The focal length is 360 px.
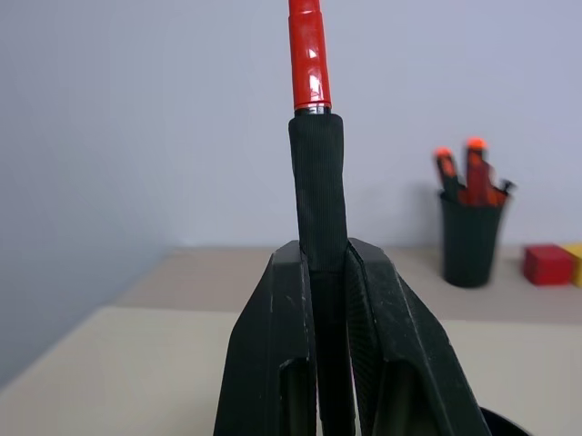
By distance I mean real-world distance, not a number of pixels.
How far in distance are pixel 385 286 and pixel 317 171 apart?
0.119 feet

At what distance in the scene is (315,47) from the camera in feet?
0.33

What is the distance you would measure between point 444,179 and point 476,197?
0.05 m

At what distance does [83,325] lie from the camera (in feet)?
1.50

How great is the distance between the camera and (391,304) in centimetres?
6.7

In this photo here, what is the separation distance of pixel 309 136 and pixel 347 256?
0.03 metres

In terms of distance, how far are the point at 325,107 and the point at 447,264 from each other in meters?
0.43

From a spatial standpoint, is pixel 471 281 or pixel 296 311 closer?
pixel 296 311

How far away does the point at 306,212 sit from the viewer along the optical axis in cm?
9.4

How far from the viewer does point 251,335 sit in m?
0.06

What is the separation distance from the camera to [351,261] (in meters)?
0.08

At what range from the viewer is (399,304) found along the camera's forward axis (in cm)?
6.7

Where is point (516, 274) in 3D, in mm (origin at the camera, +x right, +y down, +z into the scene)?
(301, 75, 477)

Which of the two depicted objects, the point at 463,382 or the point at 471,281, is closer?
the point at 463,382

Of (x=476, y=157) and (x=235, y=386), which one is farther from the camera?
(x=476, y=157)

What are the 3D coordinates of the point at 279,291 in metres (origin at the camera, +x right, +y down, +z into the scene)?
(-0.002, 0.015, 0.073)

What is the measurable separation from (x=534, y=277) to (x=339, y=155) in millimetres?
466

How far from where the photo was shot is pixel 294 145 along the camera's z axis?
99 mm

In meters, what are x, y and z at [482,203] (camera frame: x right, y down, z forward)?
(0.226, -0.019, 0.422)

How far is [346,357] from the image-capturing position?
89 millimetres
